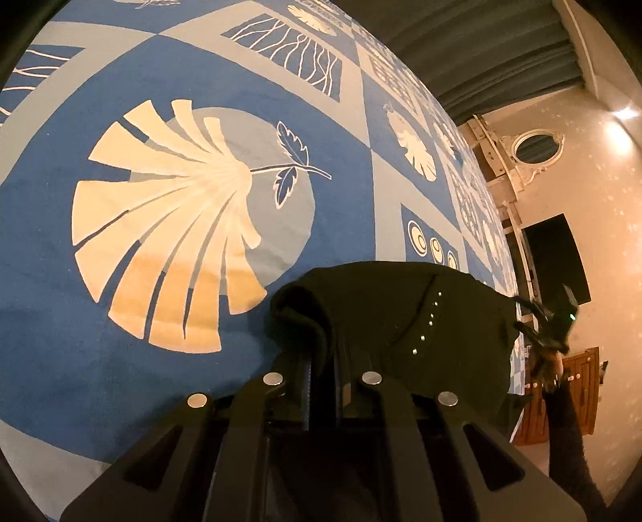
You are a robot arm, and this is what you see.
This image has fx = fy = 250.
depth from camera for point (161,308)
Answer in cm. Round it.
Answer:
roughly 7 cm
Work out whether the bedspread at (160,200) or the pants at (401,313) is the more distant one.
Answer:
the pants
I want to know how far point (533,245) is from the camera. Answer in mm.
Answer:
roughly 1586 mm
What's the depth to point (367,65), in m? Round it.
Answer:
roughly 0.35 m
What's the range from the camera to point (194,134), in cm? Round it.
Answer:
roughly 10 cm
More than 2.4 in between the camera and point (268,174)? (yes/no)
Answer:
yes
